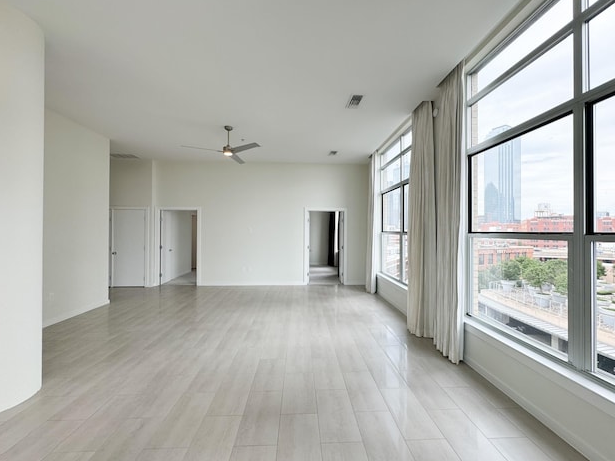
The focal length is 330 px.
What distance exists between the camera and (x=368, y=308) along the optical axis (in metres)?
6.04

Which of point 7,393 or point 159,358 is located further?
point 159,358

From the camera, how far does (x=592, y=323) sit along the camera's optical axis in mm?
2106

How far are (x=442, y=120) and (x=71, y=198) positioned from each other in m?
5.76

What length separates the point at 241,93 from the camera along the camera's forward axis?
4291mm

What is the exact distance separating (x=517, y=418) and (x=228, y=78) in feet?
14.0

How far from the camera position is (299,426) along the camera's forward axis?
2.34 meters

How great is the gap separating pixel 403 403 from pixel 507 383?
0.93m

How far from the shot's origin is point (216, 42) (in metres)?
3.12

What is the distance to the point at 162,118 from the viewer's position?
528 cm

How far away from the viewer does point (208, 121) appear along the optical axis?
5.40 meters

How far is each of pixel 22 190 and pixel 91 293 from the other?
3895 mm

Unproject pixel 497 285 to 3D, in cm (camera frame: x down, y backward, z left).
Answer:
(54, -321, -186)

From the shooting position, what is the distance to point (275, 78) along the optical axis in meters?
3.85

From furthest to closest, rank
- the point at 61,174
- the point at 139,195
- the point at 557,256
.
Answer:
1. the point at 139,195
2. the point at 61,174
3. the point at 557,256

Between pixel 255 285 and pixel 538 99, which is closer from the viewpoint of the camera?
pixel 538 99

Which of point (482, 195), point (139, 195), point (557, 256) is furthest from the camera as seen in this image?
point (139, 195)

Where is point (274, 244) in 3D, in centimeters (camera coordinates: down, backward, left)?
(36, -858, 85)

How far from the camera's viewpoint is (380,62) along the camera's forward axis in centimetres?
346

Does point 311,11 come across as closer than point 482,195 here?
Yes

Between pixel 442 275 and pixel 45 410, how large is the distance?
3954 millimetres

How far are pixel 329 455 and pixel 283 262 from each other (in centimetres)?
662

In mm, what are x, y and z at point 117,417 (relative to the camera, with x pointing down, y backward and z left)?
(1393, -2479, 1415)
